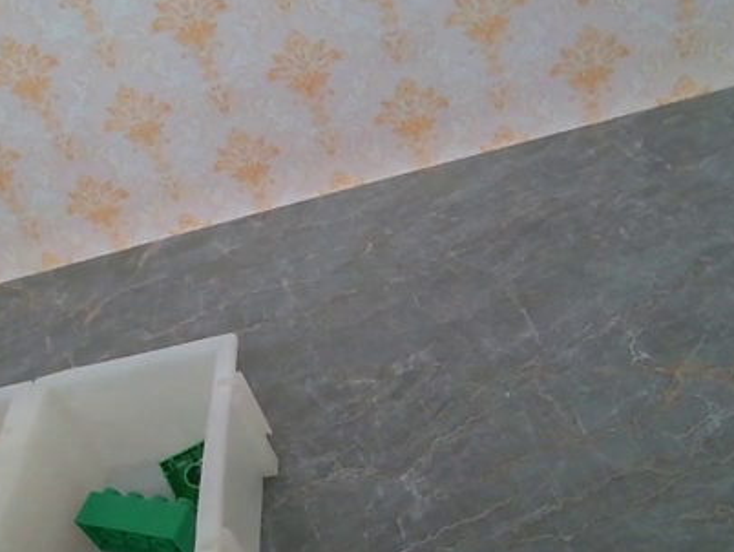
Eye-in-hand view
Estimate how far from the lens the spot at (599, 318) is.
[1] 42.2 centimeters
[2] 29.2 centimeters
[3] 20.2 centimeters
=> [1]
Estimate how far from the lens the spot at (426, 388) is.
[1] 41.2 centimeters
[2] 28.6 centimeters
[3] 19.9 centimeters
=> [1]
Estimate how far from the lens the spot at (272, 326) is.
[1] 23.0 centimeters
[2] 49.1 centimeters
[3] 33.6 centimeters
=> [2]
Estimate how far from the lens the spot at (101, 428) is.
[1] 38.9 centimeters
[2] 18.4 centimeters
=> [1]
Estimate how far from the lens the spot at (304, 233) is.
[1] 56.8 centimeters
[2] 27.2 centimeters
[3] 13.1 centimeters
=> [1]
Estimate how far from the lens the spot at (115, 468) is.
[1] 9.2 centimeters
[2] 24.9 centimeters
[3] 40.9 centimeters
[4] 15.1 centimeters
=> [3]
